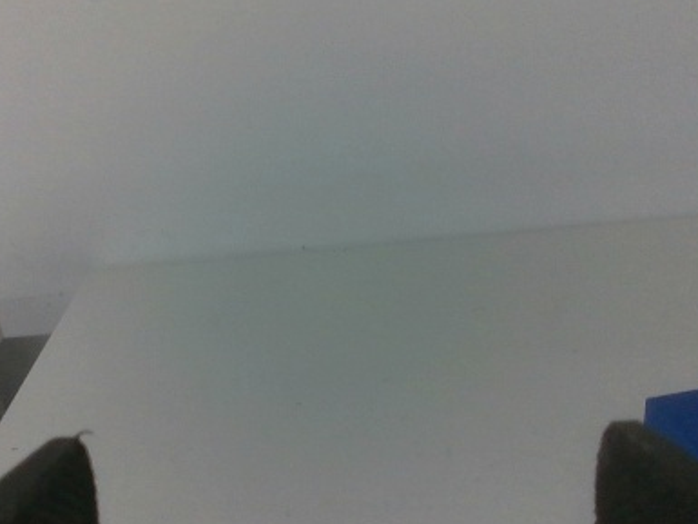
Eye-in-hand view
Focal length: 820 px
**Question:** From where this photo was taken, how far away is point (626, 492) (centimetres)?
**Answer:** Around 10.8 centimetres.

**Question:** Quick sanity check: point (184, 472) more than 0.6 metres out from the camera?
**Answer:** No.

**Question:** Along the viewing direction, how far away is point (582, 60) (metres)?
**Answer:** Around 0.594 metres.

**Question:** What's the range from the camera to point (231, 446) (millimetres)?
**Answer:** Around 430 millimetres.

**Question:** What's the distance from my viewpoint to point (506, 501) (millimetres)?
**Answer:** Around 379 millimetres.

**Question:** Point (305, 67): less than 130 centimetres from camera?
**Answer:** Yes.

